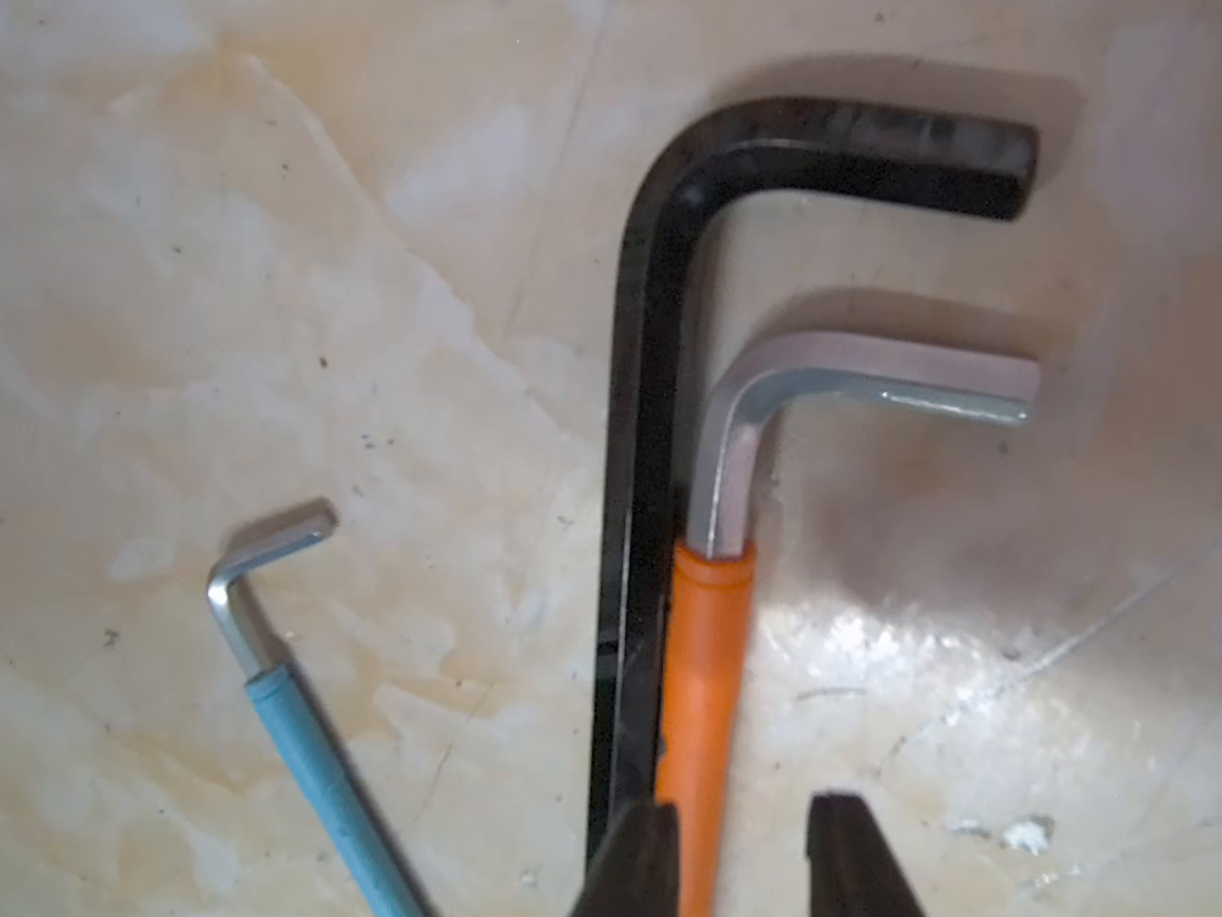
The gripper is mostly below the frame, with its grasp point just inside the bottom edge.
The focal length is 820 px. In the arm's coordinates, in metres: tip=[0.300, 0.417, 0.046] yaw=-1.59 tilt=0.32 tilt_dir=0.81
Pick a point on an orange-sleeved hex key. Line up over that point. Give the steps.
Orange-sleeved hex key: at (709, 679)
Spot straight below the gripper: (778, 704)
Gap right in the image ≈ -0.009 m
Gap up in the image ≈ 0.008 m
Image right, in the arm's axes = (cos(yaw), sin(yaw)) = (cos(-1.59), sin(-1.59)) = (-0.019, -1.000)
Image up, in the arm's axes = (-sin(yaw), cos(yaw)) = (1.000, -0.019)
Move = gap right × image right + gap up × image up = -0.009 × (-0.019, -1.000) + 0.008 × (1.000, -0.019) = (0.008, 0.009) m
New position = tip + move = (0.300, 0.417) + (0.008, 0.009) = (0.308, 0.426) m
Length of the move = √(0.008² + 0.009²) = 0.012 m
Already lined up (within 0.02 m)? 0.012 < 0.02, so yes
